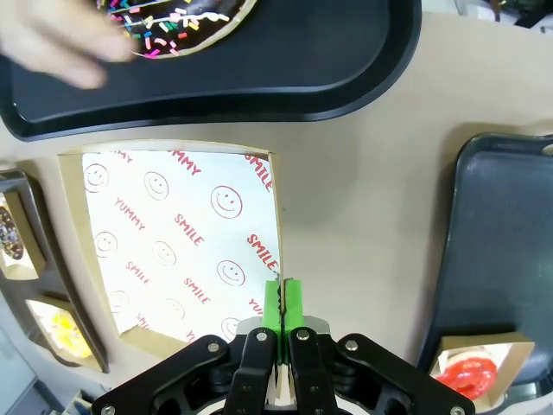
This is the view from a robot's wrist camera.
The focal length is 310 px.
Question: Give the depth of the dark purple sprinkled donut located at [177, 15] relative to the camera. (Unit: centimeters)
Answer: 22.0 centimeters.

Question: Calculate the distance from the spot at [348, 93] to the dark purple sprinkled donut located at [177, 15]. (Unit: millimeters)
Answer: 160 millimeters.

